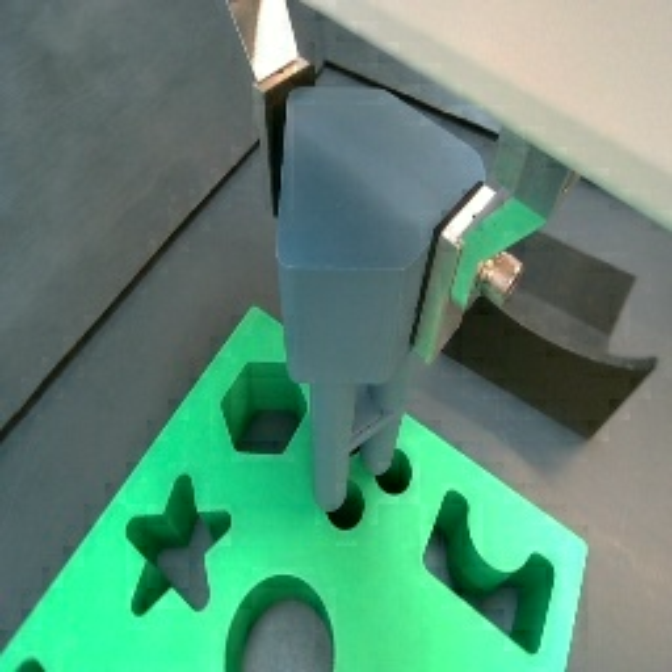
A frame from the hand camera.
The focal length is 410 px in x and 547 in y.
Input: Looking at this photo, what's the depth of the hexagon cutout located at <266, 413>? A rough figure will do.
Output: The hexagon cutout located at <266, 413> sits about 302 millimeters away.
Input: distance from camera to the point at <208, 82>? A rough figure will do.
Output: Maybe 411 millimeters.
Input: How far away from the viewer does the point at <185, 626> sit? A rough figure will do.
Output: 200 millimeters, roughly.
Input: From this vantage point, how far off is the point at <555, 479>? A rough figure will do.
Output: Approximately 287 millimeters.
